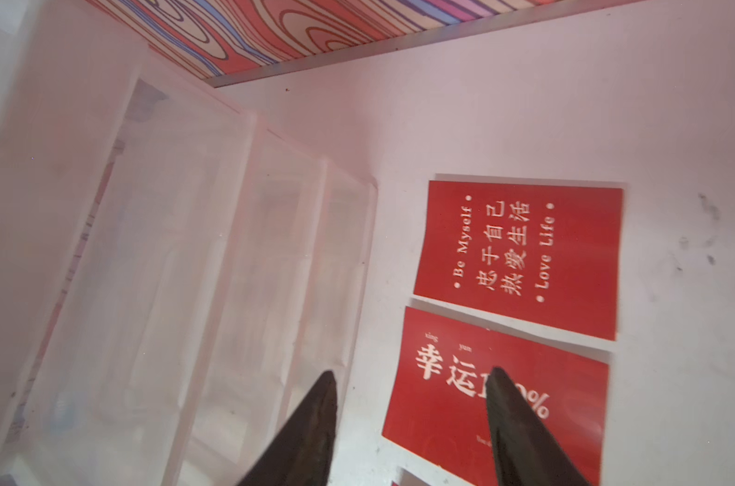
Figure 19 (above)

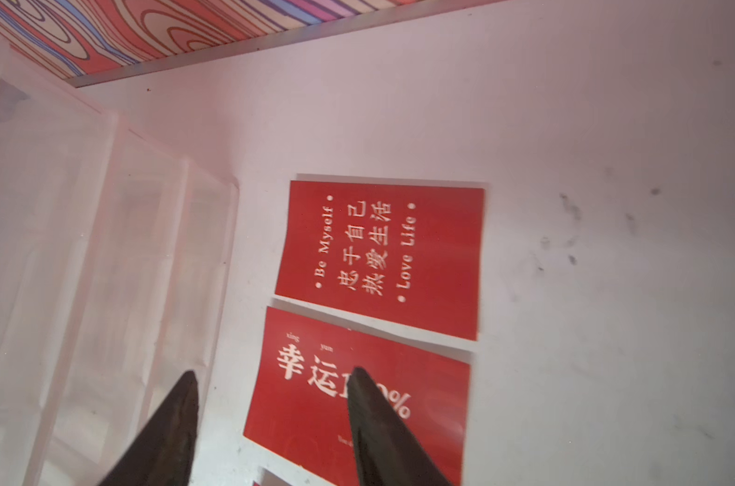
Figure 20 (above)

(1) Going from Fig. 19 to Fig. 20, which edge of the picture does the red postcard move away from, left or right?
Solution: right
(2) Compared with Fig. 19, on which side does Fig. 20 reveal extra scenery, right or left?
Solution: right
